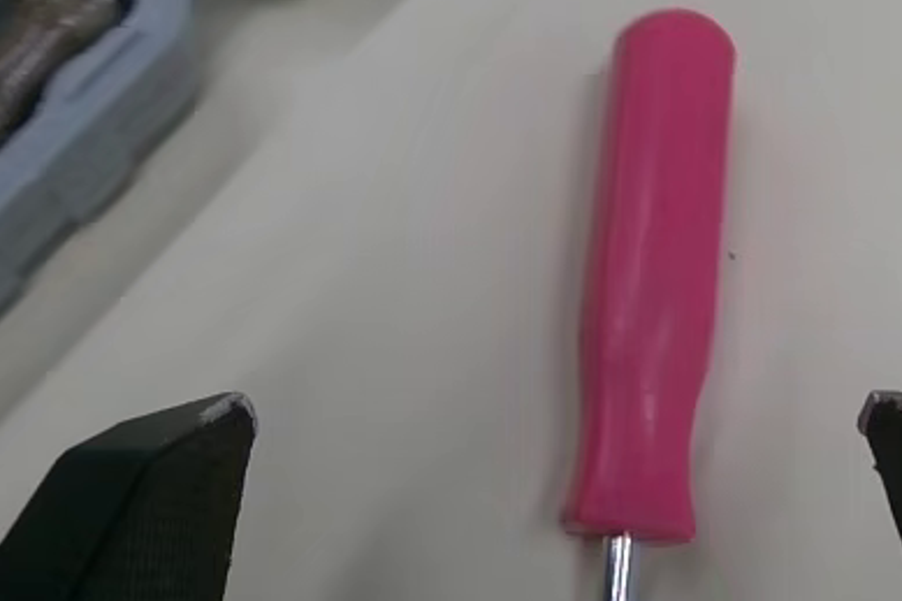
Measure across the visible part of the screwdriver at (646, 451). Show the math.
Actual span ≈ 1.5 cm
Opposite edges: (581, 445), (689, 455)
Span in pixels = √((689 − 581)² + (455 − 445)²) = 108 px
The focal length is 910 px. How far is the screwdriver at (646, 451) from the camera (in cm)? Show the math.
Distance = focal length × actual span ÷ span in pixels = 910 × 1.5 ÷ 108 = 12.6 cm
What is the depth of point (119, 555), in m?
0.07
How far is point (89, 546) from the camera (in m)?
0.06
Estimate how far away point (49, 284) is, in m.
0.14
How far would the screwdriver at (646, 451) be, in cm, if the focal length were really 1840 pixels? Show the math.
Distance = focal length × actual span ÷ span in pixels = 1840 × 1.5 ÷ 108 = 25.6 cm
